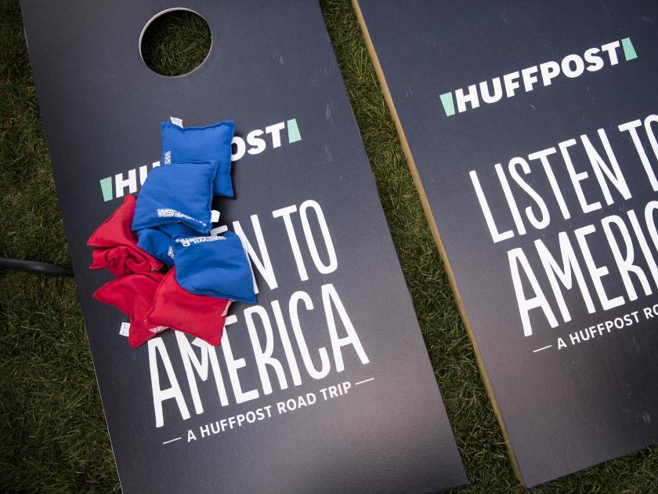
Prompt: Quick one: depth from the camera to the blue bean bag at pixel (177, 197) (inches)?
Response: about 51.4in

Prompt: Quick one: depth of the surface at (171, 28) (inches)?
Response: about 60.9in

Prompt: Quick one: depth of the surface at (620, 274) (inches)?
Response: about 53.2in

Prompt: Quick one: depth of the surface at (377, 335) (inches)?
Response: about 52.9in

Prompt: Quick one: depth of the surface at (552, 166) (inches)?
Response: about 54.7in

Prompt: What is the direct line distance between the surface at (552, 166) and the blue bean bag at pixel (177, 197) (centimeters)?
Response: about 78.1cm

